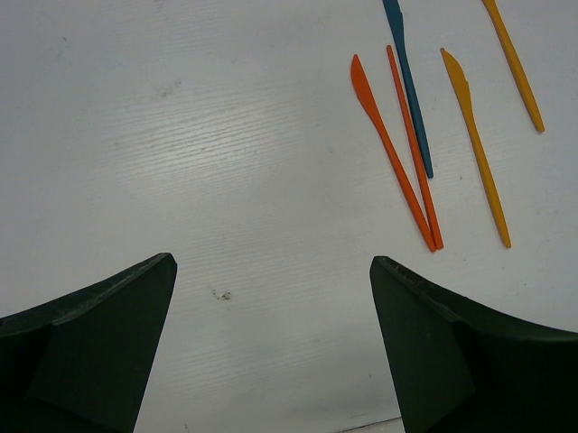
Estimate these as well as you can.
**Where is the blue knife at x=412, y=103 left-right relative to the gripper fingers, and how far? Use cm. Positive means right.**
+11.7

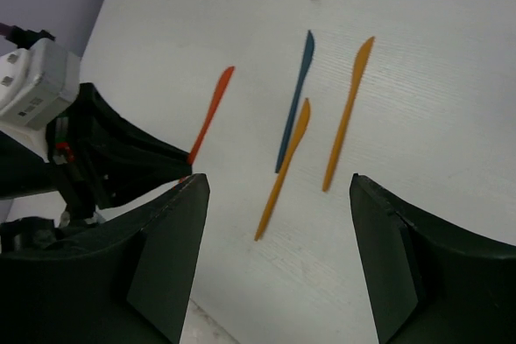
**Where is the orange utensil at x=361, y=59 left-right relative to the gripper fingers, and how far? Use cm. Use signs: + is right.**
+9.6

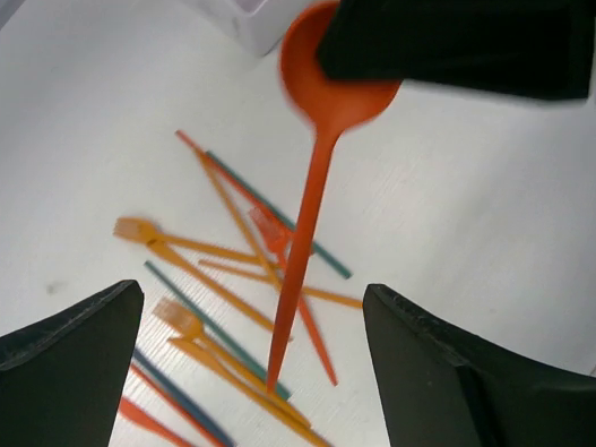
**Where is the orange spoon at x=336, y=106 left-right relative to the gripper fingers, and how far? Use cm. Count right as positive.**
+2.8

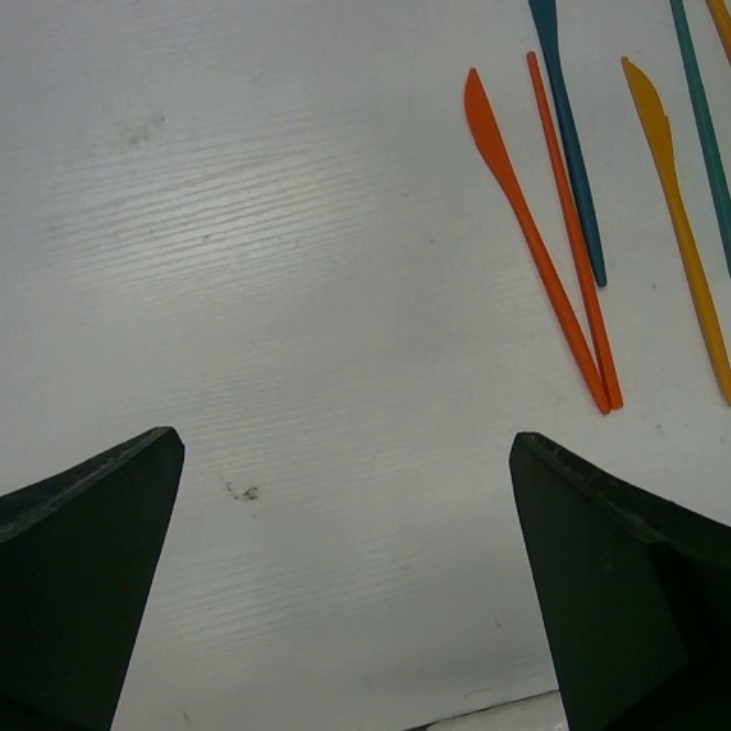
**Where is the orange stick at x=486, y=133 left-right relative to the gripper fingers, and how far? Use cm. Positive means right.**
+6.5

